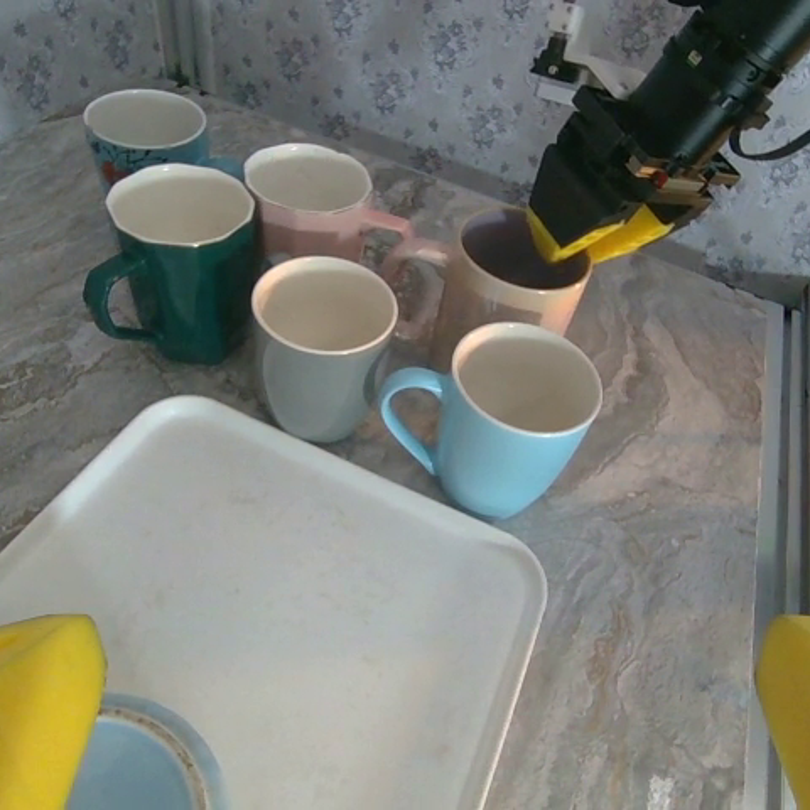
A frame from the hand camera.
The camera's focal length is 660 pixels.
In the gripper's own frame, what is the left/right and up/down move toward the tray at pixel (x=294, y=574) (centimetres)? left: 7.4 centimetres and down: 17.2 centimetres
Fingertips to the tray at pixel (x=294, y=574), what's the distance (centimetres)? 29.1 centimetres
